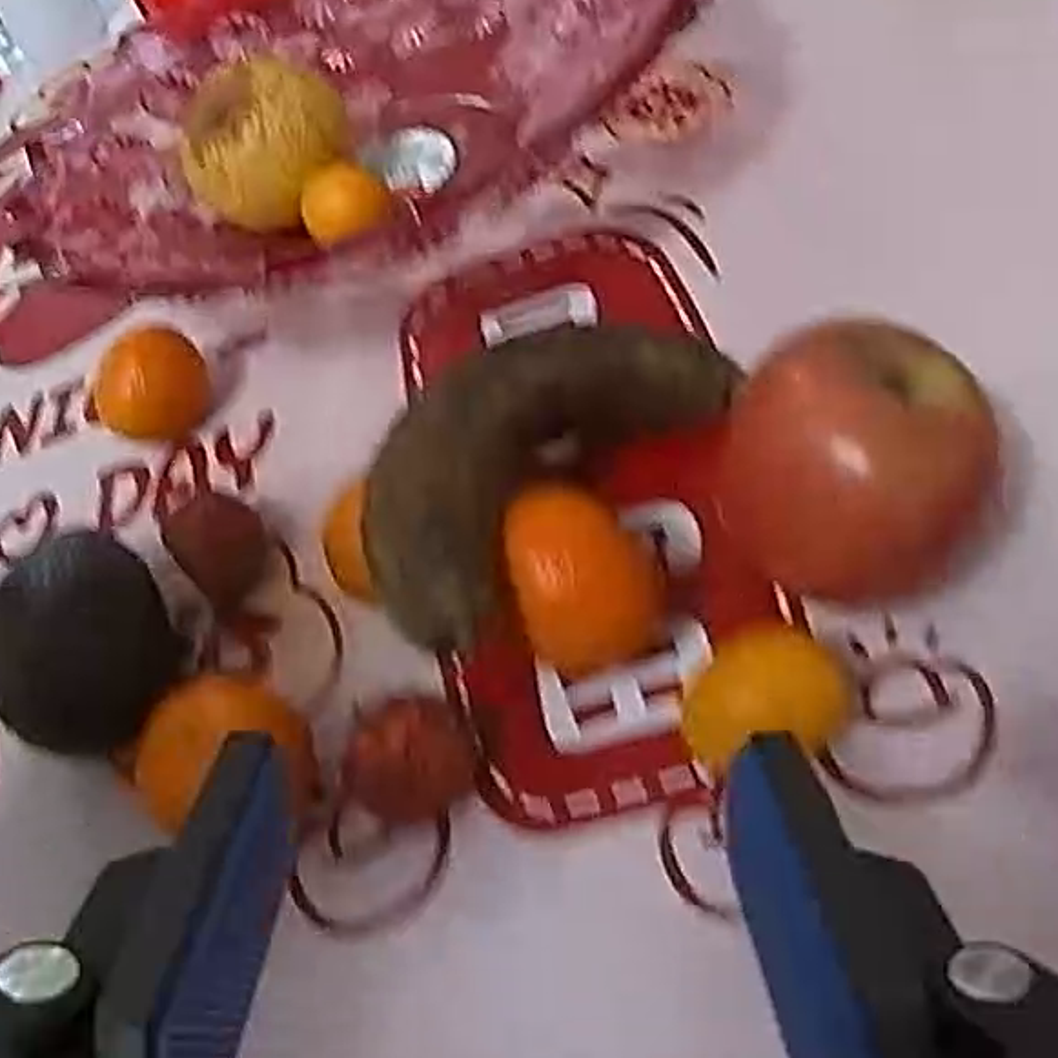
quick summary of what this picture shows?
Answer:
A gripper with blue-padded jaws reaches over a mix of fruit scattered on a light surface with red printed designs.
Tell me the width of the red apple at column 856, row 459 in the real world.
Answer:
2.5 inches
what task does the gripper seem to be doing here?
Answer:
It looks like it's picking up or sorting fruit from the table.
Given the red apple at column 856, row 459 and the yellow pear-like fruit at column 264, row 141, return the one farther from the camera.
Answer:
the yellow pear-like fruit
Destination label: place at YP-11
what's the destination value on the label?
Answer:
YP-11
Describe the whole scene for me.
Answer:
A two-jaw gripper with blue inner pads is over a light surface printed with red and pink artwork and lettering. Assorted fruit is spread across it, including a red apple, a dark curved banana-like fruit, several orange citrus-like fruits and a dark round one. A pinkish-red plate-like area at the top has a yellow fruit and a small orange one on it.
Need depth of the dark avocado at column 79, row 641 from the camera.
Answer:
10.7 inches
